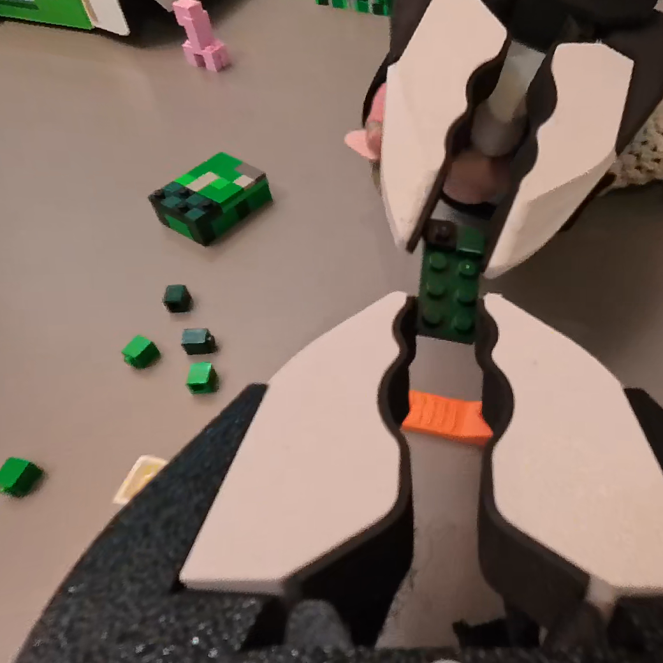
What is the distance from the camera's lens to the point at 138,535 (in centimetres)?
7.5

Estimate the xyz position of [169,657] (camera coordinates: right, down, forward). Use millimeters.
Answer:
(-16, 35, 61)

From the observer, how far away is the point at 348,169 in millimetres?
308

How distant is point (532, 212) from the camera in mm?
128

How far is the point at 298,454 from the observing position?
83mm

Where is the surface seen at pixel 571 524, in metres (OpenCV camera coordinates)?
(0.033, 0.026, 0.064)

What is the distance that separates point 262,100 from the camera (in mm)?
364

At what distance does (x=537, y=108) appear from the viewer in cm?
15.3

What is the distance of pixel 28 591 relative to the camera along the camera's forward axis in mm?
186

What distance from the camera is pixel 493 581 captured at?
7.2 centimetres

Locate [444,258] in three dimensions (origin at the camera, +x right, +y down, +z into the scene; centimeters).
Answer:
(3.2, -1.9, 13.2)

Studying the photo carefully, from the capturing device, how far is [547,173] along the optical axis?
132 millimetres
